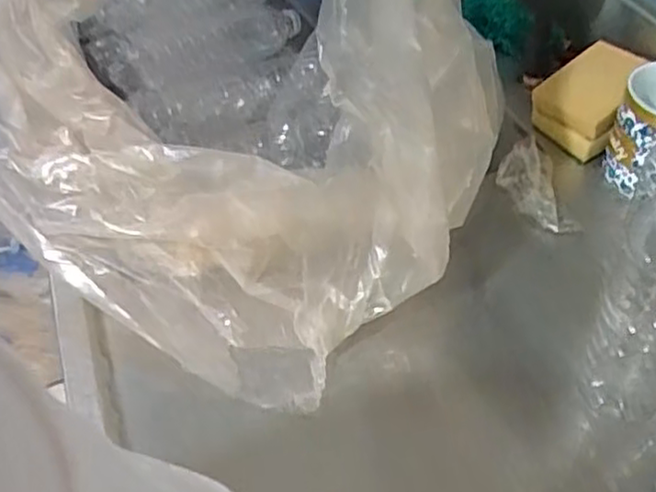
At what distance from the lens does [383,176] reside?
1.676ft

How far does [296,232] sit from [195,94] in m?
0.287

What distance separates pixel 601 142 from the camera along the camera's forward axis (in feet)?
2.201

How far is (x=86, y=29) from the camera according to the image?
3.005 ft

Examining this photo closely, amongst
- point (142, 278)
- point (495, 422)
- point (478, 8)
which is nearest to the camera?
point (495, 422)

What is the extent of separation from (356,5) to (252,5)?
1.380 ft

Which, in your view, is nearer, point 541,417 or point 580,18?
point 541,417

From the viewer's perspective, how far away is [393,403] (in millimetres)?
529

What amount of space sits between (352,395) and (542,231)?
233mm

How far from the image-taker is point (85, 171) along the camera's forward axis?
533 mm

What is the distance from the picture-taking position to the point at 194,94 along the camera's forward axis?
756 mm

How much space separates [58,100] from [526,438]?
0.450 metres

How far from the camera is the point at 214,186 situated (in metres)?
0.550

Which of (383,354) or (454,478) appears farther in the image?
(383,354)

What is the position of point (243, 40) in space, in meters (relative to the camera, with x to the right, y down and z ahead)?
(-0.103, -0.252, 0.853)

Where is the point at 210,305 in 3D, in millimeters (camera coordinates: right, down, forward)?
(-94, 48, 570)

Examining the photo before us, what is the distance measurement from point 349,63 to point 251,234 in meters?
0.166

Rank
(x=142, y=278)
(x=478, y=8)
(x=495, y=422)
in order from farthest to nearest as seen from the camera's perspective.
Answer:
1. (x=478, y=8)
2. (x=142, y=278)
3. (x=495, y=422)

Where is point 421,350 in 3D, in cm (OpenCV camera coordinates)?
(7.6, 8.5, 58.1)

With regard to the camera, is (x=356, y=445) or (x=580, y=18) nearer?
(x=356, y=445)

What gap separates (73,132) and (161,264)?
0.141 meters

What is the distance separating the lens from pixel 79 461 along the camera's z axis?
7.50 inches

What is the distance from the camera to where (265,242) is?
0.554 meters
